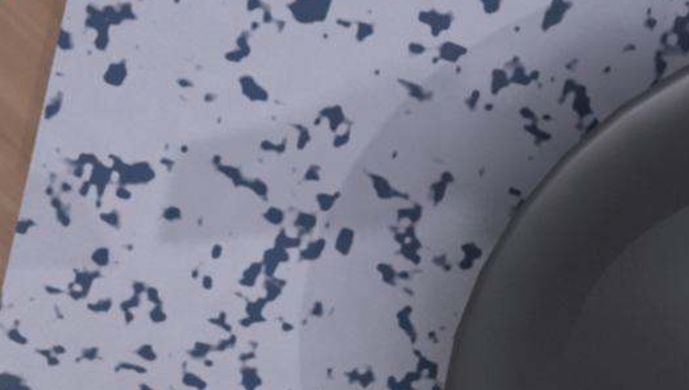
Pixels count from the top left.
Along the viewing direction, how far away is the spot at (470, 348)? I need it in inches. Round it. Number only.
6
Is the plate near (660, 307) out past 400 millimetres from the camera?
no
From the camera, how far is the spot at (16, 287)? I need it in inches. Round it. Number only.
6
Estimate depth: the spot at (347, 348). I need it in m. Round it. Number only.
0.17
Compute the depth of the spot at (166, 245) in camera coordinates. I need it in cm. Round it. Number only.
16
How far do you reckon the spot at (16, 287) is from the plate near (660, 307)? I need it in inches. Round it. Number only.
7
